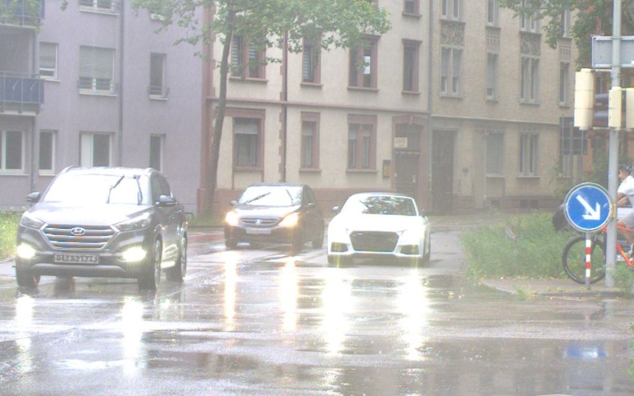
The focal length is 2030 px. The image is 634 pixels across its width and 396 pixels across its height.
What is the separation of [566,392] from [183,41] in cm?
4514

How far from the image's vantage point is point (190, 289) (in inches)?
1066

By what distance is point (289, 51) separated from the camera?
251 ft

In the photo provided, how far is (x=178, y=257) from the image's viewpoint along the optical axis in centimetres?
2733

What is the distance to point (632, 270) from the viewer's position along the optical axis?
2686 centimetres

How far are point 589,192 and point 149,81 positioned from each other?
43208 millimetres

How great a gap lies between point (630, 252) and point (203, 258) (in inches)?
247

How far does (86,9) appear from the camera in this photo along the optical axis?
66627mm

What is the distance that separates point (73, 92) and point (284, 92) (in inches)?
476

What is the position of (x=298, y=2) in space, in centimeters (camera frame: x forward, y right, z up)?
(6194, -55, 593)

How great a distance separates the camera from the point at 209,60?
7245 cm

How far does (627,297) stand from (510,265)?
17.6 feet

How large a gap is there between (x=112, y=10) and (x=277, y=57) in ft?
32.5

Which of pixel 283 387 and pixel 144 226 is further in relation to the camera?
pixel 144 226

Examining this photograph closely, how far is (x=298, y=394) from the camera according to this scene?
1334cm

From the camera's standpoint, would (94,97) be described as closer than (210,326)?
No

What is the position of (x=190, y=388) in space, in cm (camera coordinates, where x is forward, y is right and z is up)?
(1329, -83, -124)

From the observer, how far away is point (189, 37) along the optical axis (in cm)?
7145

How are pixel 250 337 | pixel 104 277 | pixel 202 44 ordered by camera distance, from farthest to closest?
pixel 202 44 > pixel 104 277 > pixel 250 337

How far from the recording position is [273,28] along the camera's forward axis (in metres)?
63.2

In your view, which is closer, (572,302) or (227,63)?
(572,302)

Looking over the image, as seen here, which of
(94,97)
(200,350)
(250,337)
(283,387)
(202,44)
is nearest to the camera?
(283,387)

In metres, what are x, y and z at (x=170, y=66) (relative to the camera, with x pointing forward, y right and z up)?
(70.48, -5.10, 4.54)
